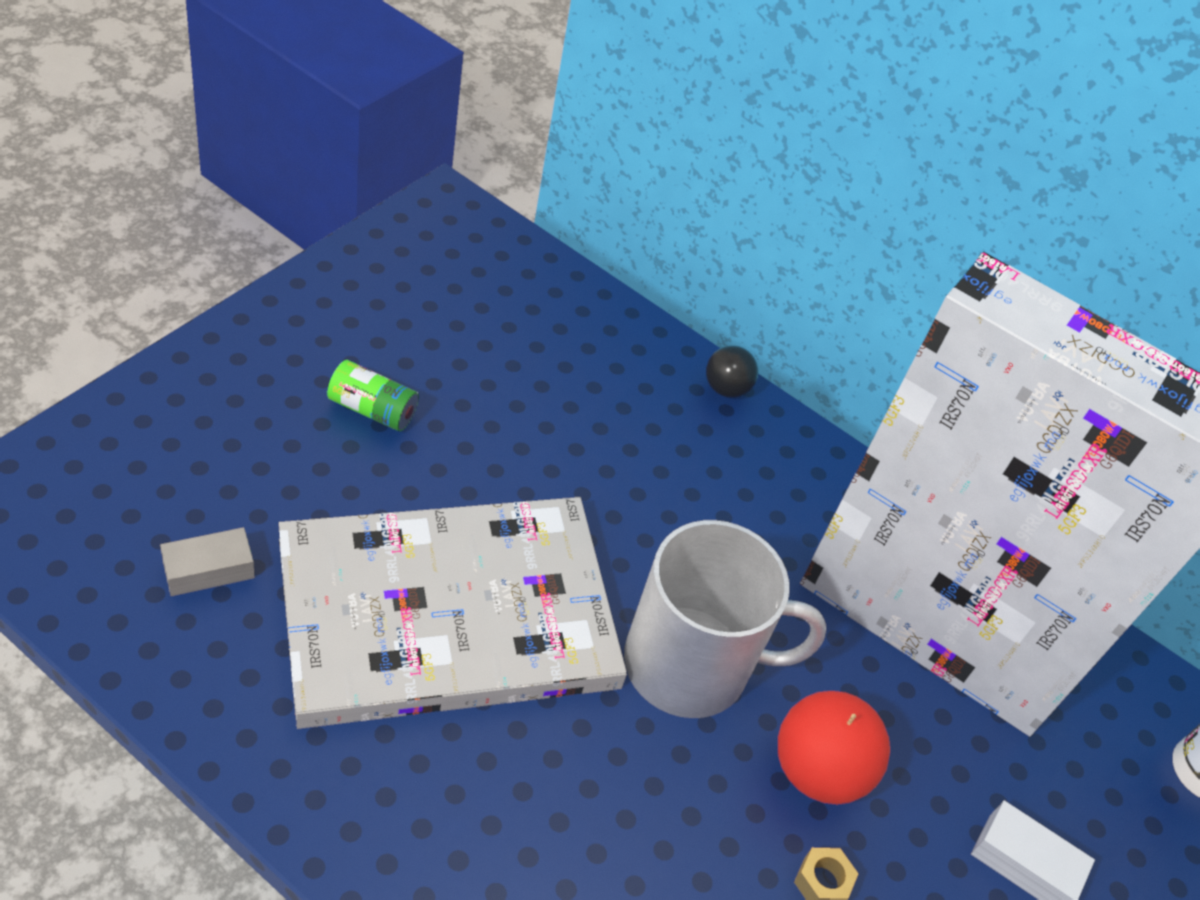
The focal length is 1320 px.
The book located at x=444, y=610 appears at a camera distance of 89.3 cm.
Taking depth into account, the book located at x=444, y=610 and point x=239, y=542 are 14.8 cm apart.
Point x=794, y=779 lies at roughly 84.7 cm from the camera.
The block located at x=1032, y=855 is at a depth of 84.8 cm.
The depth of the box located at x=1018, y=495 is 80.7 cm.
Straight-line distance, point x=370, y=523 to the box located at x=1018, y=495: 43.5 cm.
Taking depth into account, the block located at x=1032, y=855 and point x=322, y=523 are 52.1 cm apart.
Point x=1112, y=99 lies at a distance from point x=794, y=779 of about 55.2 cm.
